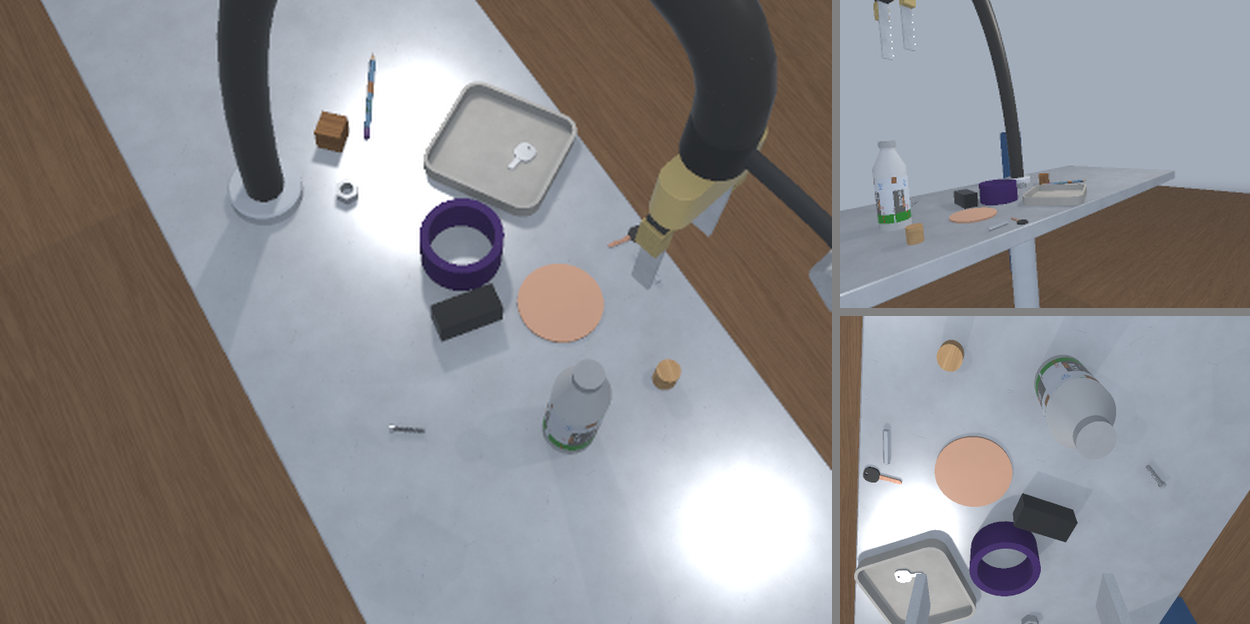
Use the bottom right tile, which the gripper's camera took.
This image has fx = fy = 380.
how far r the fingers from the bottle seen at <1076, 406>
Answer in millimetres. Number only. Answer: 192
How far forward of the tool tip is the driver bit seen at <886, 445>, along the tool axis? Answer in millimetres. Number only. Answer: 313
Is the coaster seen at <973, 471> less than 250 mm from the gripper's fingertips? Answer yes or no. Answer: no
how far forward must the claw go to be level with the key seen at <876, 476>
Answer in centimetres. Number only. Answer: 31.7
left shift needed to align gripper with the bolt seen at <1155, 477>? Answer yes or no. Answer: no
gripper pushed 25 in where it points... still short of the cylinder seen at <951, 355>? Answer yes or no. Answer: no
